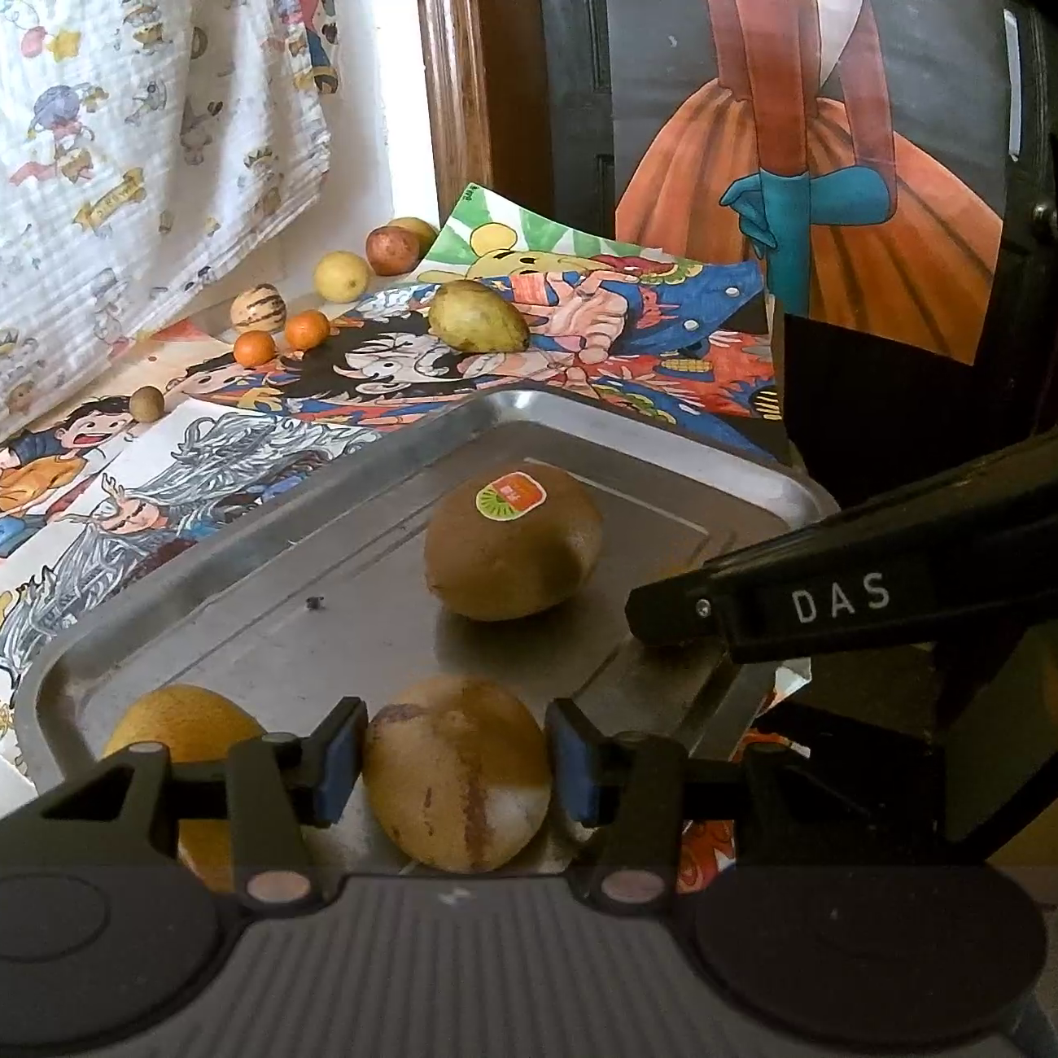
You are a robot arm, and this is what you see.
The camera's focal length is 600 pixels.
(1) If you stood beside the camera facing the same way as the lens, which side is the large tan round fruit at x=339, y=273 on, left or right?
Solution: left
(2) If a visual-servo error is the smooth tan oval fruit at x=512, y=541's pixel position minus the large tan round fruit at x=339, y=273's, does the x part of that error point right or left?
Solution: right
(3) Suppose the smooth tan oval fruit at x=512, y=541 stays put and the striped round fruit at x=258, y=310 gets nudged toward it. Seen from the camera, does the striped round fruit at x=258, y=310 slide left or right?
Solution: right
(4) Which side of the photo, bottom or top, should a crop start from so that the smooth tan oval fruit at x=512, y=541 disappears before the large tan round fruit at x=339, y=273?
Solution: bottom
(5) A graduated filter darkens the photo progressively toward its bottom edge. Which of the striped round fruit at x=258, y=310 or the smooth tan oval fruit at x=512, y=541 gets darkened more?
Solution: the smooth tan oval fruit
